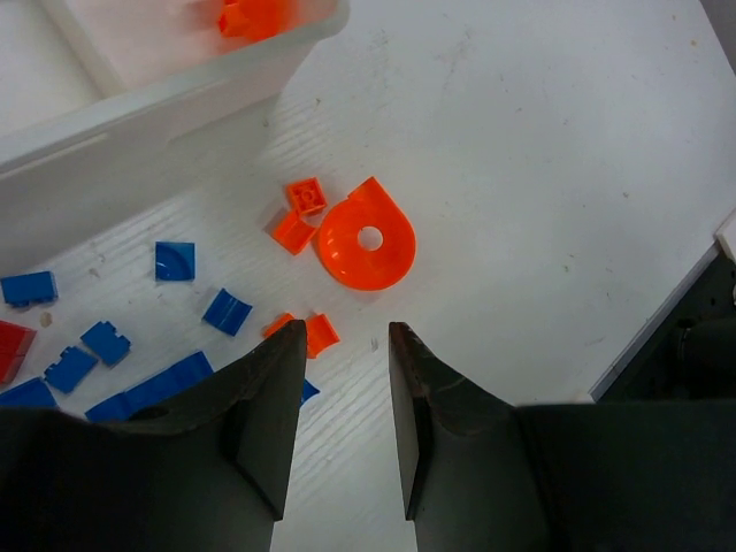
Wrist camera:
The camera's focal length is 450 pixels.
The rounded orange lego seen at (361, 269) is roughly 0.046 meters across.
